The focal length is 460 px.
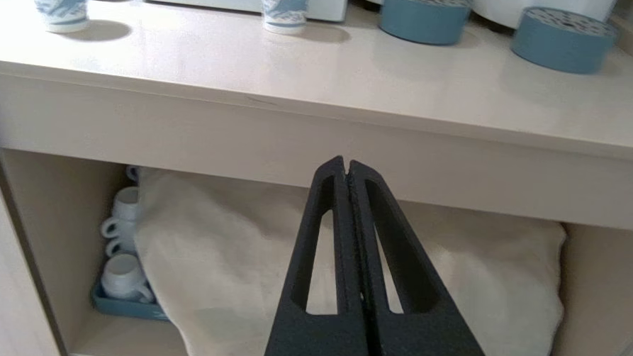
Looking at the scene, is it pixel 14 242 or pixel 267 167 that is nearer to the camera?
pixel 267 167

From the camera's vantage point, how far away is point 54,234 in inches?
25.12

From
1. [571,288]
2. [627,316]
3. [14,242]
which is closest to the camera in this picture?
[14,242]

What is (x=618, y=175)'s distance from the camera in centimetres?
47.8

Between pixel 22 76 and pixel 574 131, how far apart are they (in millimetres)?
542

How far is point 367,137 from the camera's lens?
1.528 ft

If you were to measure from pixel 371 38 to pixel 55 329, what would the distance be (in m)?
0.617

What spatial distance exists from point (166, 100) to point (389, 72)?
247 millimetres

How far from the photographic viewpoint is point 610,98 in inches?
21.83

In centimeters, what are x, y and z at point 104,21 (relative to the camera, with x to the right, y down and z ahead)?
(-25.3, -18.7, 55.9)

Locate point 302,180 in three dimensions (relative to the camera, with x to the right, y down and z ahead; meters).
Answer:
(-0.015, 0.002, 0.504)

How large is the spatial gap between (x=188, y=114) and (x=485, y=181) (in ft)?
1.014

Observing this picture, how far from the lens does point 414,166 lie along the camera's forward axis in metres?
0.484

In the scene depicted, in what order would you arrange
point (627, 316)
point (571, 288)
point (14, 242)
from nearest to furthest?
point (14, 242), point (627, 316), point (571, 288)

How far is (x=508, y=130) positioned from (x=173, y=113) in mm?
325

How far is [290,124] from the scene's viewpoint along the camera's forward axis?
46.1 cm

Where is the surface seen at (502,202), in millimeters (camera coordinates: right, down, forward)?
(201, 26, 507)

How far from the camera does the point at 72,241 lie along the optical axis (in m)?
0.698

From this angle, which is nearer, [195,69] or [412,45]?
[195,69]

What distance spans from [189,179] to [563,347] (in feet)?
2.217

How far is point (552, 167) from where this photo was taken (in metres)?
0.476

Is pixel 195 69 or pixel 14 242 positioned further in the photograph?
pixel 14 242

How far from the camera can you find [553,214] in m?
0.517
